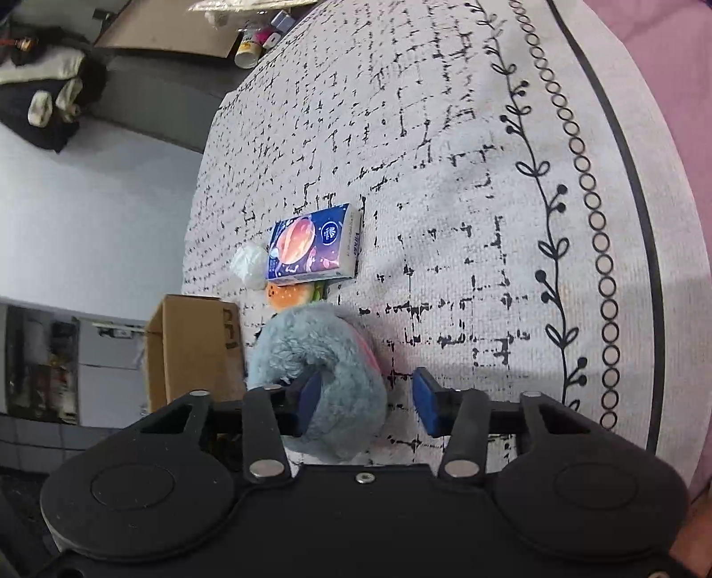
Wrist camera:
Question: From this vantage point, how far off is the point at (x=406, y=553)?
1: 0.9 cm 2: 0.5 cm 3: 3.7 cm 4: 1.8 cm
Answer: 3

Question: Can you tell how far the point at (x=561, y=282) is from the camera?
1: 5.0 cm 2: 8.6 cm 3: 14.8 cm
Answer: 3

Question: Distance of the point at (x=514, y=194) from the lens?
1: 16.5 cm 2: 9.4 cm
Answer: 1

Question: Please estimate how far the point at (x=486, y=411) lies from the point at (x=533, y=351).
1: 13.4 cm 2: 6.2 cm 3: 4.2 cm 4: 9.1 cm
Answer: 4

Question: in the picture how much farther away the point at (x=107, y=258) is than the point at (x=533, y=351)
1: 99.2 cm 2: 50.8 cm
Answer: 1

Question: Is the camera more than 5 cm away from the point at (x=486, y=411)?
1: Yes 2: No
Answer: 1

